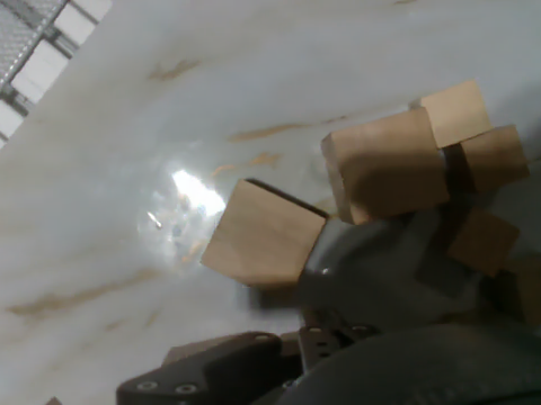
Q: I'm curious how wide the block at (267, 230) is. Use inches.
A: 1.9 in.
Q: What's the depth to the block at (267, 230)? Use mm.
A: 262 mm.
